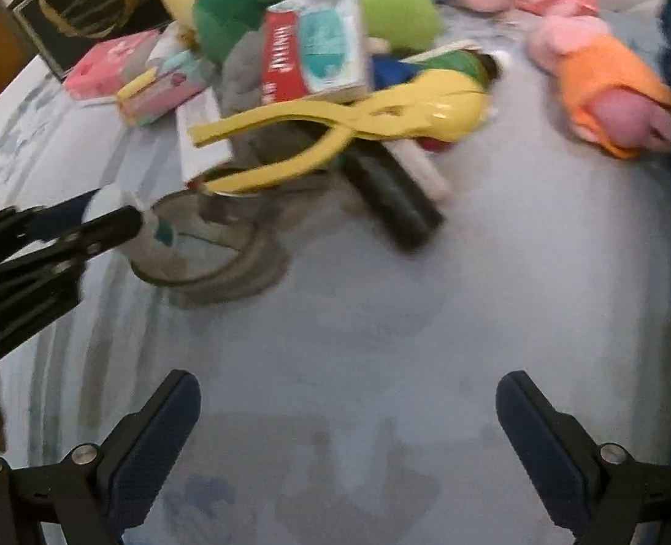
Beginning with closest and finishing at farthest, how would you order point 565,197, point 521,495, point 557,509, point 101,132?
point 557,509 → point 521,495 → point 565,197 → point 101,132

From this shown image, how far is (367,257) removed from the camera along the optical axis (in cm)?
23.5

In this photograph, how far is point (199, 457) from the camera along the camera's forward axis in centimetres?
19.5

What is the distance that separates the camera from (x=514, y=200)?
9.64 inches

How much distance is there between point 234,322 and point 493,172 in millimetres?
210

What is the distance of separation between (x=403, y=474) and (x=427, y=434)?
26mm

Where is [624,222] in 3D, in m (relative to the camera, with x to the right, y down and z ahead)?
(0.228, -0.039, 0.231)

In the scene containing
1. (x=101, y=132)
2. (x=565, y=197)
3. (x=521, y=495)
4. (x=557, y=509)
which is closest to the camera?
(x=557, y=509)

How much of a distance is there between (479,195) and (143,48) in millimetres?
360

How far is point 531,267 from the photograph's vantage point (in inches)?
8.90

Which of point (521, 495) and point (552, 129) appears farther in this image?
point (552, 129)

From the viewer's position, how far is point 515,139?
0.27 metres

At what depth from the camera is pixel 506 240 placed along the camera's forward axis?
0.23 m

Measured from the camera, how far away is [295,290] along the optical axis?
0.23m

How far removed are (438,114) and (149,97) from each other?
24.8cm

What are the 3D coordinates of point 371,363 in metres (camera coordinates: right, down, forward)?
(0.020, 0.052, 0.208)

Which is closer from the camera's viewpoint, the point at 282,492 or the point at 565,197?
the point at 282,492

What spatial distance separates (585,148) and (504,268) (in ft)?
0.49

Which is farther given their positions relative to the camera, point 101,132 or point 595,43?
point 101,132

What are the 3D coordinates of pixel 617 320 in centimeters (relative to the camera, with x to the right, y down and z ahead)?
(19.7, 3.5, 20.7)

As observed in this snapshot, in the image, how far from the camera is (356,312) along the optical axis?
0.22 m

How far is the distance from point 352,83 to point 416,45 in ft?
0.39

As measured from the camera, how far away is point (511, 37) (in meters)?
0.31
